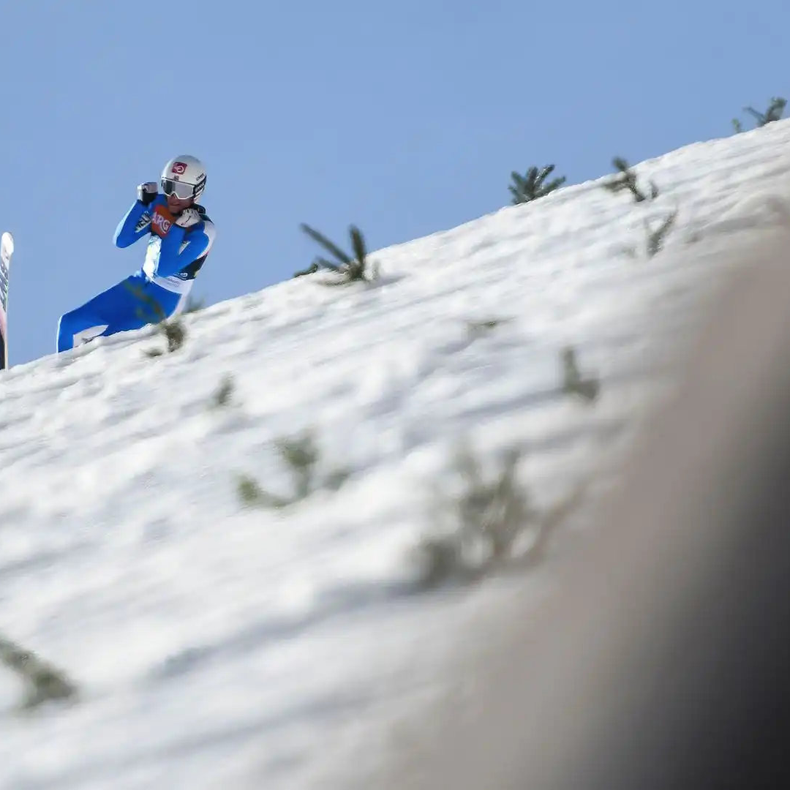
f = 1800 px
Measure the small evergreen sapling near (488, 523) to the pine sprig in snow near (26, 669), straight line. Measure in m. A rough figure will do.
1.30 m
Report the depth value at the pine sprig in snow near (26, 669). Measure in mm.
4881 mm
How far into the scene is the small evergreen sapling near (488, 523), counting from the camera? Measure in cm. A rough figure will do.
474 cm
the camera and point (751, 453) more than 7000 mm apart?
no
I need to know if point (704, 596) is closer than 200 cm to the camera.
no
